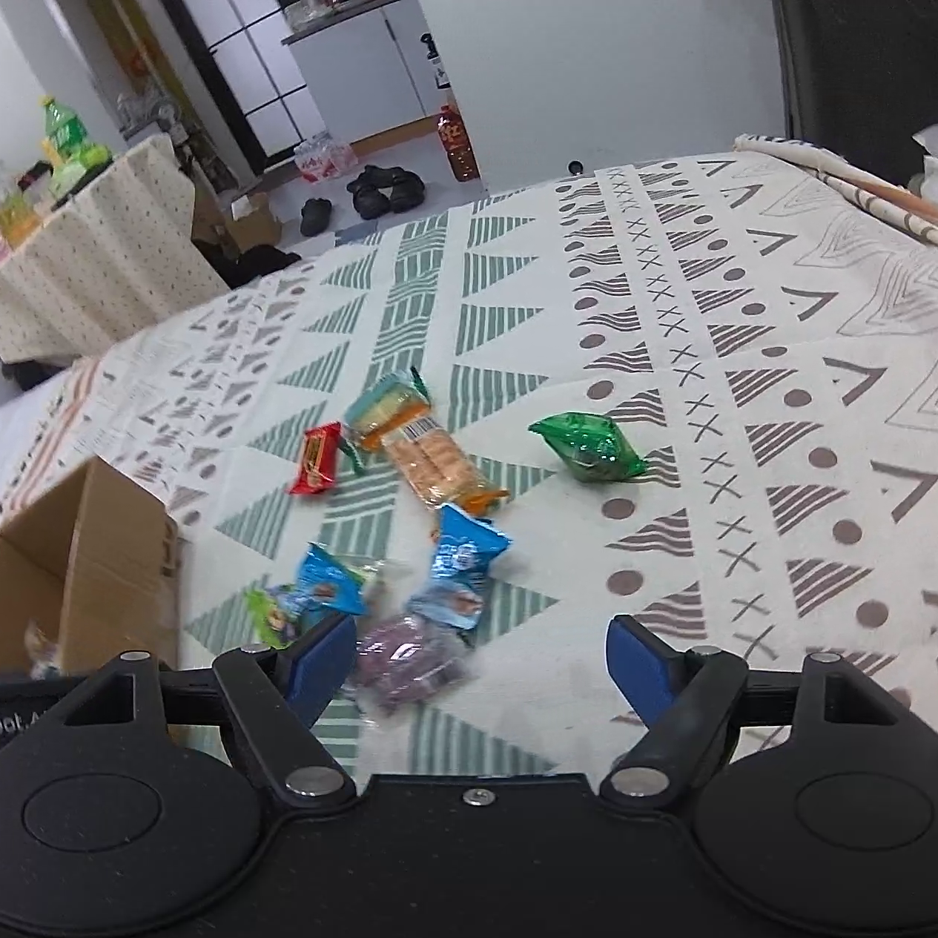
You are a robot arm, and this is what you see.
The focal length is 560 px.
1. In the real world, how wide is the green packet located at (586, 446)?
Just about 36 millimeters.
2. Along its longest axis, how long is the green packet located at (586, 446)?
52 millimeters end to end.
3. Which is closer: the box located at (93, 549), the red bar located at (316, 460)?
Closer: the box
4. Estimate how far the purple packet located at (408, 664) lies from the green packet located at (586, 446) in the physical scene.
Straight line: 140 millimeters.
